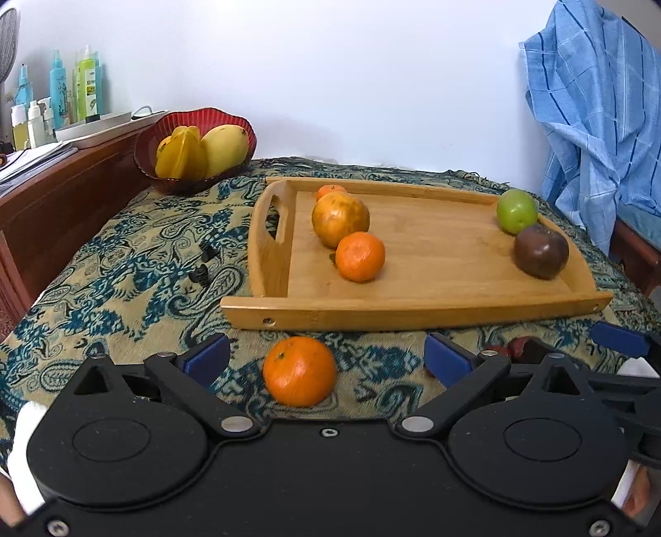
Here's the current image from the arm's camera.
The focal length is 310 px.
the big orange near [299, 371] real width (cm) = 4.1
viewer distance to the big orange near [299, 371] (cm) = 15.5
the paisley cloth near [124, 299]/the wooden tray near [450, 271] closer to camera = paisley cloth
